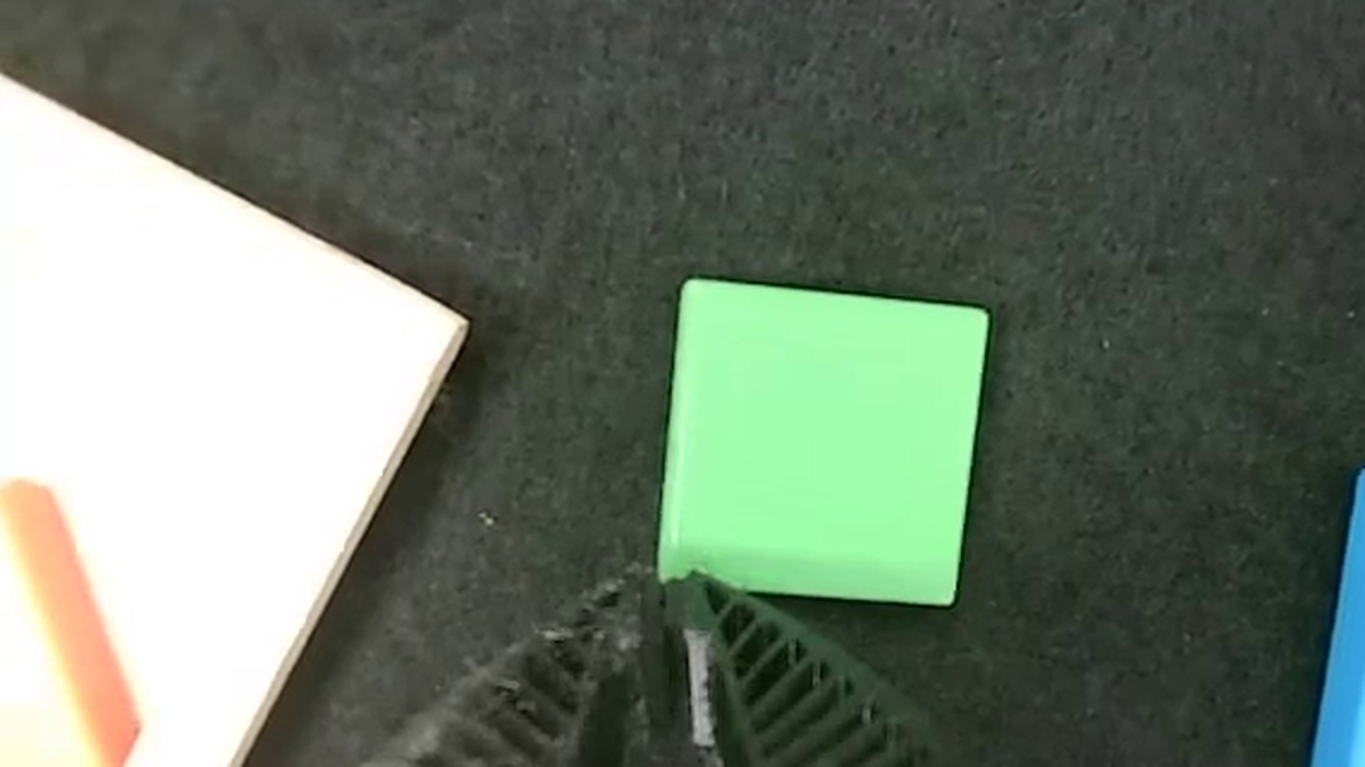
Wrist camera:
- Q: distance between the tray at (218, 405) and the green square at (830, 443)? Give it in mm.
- 71 millimeters
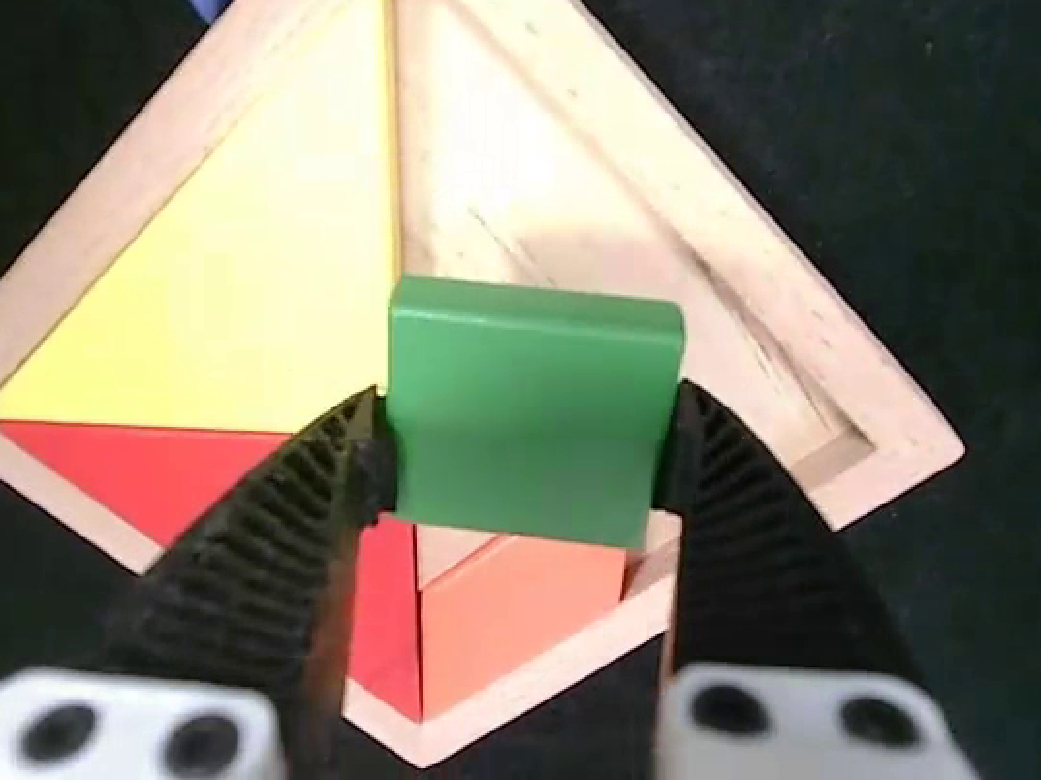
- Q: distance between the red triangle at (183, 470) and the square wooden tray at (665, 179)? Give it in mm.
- 95 millimeters
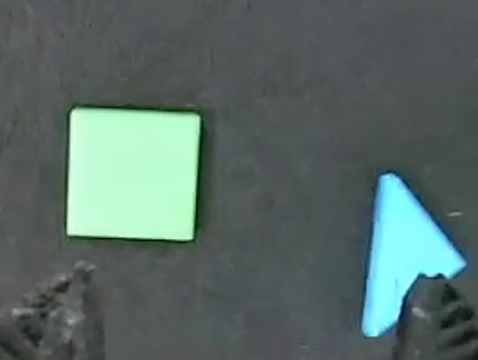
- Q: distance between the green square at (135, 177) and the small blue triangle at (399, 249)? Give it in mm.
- 79 millimeters
